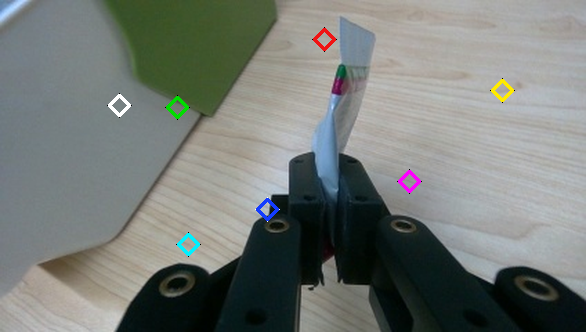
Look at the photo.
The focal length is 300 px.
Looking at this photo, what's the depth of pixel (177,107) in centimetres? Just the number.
19.0
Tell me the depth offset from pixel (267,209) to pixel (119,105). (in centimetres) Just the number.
-2.5
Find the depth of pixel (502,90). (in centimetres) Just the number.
19.6
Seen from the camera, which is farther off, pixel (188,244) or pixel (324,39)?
pixel (324,39)
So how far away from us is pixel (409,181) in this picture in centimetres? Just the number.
17.4
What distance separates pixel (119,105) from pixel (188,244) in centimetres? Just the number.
8.4
